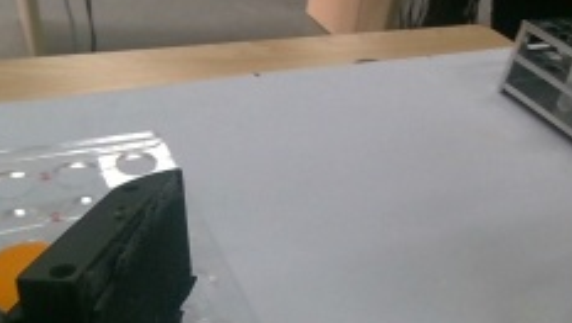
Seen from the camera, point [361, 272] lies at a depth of 30 centimetres.
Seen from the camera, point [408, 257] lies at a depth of 31 centimetres.
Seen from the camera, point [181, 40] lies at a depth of 209 centimetres.
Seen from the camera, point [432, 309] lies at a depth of 28 centimetres.
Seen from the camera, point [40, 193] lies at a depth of 22 centimetres.
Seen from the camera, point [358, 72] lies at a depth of 50 centimetres.
